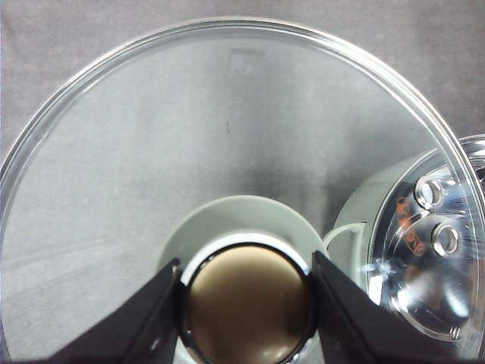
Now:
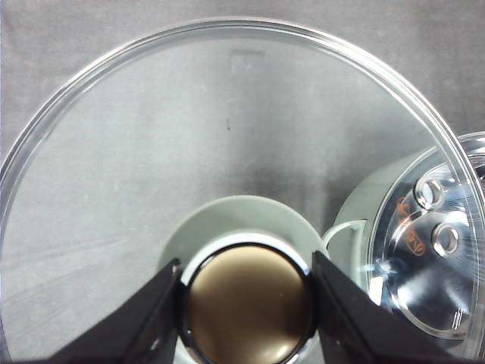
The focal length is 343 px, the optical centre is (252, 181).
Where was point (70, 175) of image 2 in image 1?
[70, 178]
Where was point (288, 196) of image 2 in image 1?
[288, 199]
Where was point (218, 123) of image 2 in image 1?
[218, 127]
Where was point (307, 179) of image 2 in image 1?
[307, 182]
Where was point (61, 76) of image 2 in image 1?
[61, 79]
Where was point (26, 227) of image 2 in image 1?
[26, 230]
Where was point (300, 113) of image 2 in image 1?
[300, 116]
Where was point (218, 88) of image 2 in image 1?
[218, 91]
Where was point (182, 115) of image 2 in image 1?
[182, 118]
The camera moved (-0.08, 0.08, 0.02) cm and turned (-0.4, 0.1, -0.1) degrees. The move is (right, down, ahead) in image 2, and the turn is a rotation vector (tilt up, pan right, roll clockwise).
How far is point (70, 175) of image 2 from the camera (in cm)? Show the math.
Same point in image 1: (70, 178)
Lens distortion: small
With the camera's turn undone = (70, 178) rotated by (0.4, -0.1, 0.1) degrees = (69, 175)
Parallax in x = 69 - 70 = -1 px, too small to triangulate
Estimated depth ≈ 41.9 cm
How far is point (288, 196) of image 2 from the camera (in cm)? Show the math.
Same point in image 1: (288, 199)
Lens distortion: small
With the camera's turn undone = (288, 199) rotated by (0.4, -0.1, 0.1) degrees = (287, 197)
Parallax in x = 287 - 288 = -1 px, too small to triangulate
Estimated depth ≈ 42.0 cm
